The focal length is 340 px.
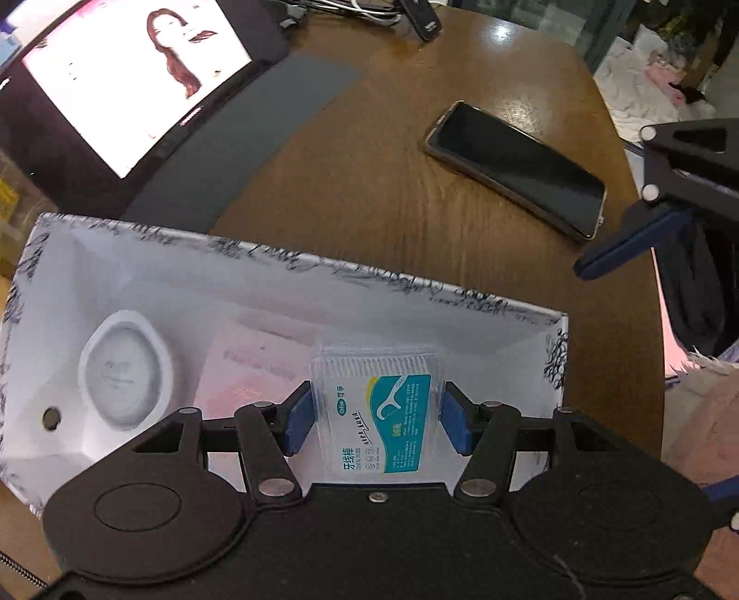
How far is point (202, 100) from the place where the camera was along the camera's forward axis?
249 millimetres

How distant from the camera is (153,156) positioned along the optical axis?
23.4cm

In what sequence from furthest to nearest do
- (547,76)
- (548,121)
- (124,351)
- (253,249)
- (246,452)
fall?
(547,76)
(548,121)
(124,351)
(253,249)
(246,452)

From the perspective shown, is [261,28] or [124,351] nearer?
[124,351]

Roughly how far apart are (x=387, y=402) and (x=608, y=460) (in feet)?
0.312

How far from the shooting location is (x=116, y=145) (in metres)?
0.201

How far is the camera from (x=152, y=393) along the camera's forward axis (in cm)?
16.6

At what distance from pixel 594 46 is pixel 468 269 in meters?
1.489

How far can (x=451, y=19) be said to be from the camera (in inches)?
13.91

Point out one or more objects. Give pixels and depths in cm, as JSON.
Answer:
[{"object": "patterned box", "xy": [416, 282], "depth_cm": 11.7}, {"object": "pink card", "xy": [250, 374], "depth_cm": 18.1}, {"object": "floss-pick case", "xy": [377, 406], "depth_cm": 14.0}, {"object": "white dish", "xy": [123, 374], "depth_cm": 16.4}, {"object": "phone", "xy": [517, 169], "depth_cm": 24.7}]

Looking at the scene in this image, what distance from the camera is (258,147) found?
0.838 ft

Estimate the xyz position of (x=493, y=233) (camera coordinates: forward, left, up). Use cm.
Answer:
(24.1, -8.4, 5.2)

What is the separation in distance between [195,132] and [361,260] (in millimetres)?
208

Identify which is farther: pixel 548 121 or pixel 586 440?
pixel 548 121

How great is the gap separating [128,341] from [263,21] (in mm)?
328

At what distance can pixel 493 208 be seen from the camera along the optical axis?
24.8 centimetres

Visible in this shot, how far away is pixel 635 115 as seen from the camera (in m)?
1.298

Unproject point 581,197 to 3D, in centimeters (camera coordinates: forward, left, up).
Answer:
(24.2, -16.9, 8.9)
